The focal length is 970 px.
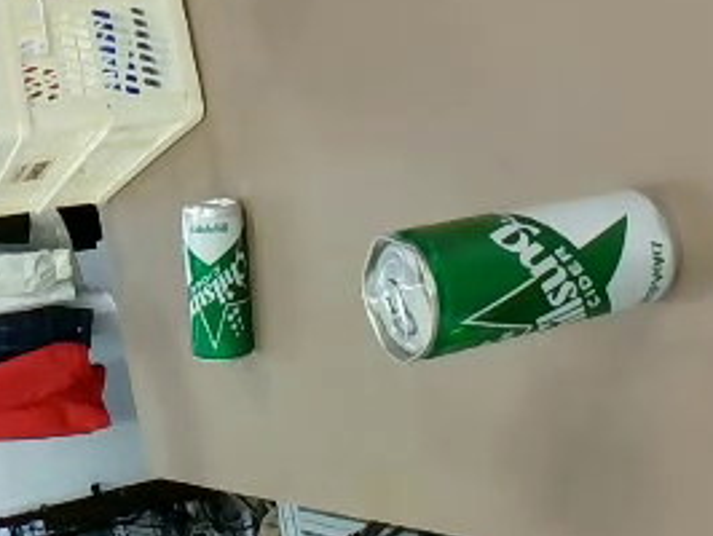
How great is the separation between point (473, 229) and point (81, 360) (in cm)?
215.3

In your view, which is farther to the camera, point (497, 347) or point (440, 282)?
point (497, 347)

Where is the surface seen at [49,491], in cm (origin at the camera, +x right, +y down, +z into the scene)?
(-90.0, 65.5, 269.2)

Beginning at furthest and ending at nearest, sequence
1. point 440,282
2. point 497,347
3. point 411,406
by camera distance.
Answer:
point 411,406
point 497,347
point 440,282

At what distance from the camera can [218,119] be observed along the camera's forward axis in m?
0.836

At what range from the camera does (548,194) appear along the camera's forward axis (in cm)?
48.9

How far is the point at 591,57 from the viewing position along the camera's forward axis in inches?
17.63

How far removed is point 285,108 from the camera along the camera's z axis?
0.722m

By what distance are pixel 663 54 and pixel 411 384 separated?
0.297 meters

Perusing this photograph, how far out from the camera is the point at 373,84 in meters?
0.615

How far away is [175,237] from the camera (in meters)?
0.979

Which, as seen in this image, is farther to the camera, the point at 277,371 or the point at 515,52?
the point at 277,371

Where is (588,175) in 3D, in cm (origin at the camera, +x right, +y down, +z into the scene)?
(11.3, -4.6, 46.3)

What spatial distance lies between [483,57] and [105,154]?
0.517 metres

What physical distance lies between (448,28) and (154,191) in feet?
1.799

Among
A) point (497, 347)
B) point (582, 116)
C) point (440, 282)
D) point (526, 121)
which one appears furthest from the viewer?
point (497, 347)

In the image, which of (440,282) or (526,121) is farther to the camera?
(526,121)

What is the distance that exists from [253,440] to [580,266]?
1.807 feet

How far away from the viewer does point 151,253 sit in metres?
1.044

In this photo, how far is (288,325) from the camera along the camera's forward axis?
77.6 centimetres

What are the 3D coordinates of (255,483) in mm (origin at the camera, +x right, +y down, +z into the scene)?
(-92, 201, 883)

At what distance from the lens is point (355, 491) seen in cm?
71.8

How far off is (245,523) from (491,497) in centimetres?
278.0
